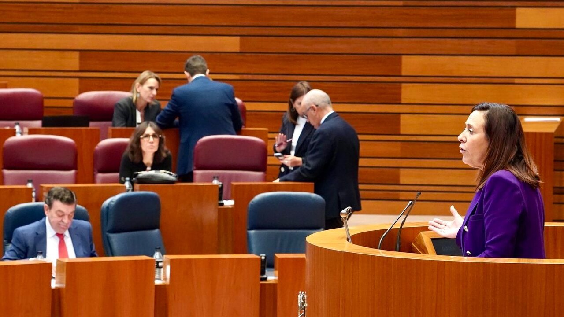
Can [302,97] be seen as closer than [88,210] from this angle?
No

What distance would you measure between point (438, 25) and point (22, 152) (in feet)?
16.0

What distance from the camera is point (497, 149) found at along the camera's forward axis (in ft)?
13.3

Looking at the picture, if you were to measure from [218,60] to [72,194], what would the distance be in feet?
21.4

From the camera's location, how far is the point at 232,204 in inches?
372

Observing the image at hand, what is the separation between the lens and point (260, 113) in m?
14.1

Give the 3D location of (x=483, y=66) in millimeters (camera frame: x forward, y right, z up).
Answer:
(13555, 1696, 774)

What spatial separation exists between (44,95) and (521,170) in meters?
10.6

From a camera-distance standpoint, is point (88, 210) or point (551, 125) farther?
point (551, 125)

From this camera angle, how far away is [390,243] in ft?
15.9

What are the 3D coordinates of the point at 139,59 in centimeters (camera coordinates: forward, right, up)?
(1410, -125, 87)

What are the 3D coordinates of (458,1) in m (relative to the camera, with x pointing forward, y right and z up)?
(13.52, 1.48, 1.32)

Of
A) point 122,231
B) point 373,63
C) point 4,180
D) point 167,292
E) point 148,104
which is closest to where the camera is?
point 167,292

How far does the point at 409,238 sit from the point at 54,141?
209 inches

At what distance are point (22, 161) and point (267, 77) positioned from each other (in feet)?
14.6

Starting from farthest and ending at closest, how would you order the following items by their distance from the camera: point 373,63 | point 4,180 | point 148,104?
point 373,63 > point 148,104 > point 4,180

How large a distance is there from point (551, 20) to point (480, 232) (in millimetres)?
9513

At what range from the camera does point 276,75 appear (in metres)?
14.0

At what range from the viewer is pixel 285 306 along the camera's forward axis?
6766mm

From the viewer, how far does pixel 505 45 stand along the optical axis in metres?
13.5

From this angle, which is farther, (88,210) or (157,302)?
(88,210)

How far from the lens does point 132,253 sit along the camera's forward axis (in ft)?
26.6

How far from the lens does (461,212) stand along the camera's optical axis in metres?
13.8
